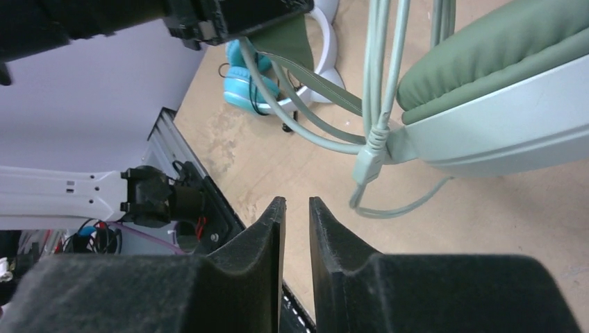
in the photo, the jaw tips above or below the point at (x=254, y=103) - below
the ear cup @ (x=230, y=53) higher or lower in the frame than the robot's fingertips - higher
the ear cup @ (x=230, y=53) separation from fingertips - 37.1 centimeters
